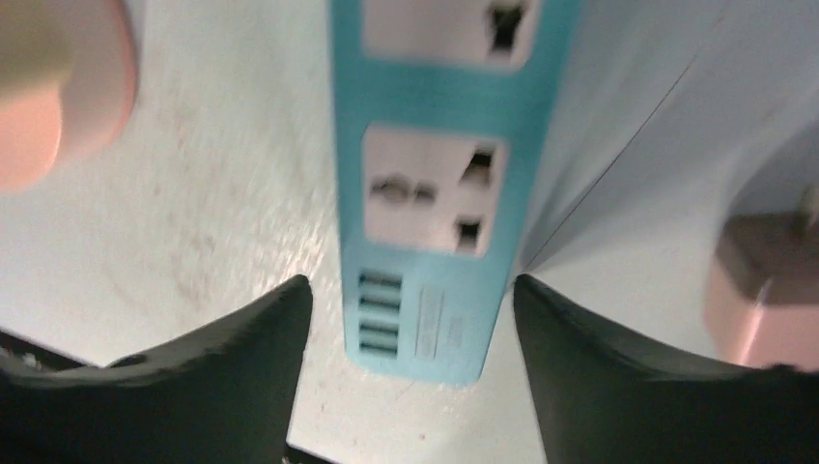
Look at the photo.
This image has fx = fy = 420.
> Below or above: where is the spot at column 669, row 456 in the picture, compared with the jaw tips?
below
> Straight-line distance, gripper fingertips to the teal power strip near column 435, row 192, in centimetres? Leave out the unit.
5.4
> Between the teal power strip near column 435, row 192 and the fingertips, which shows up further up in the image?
the teal power strip near column 435, row 192
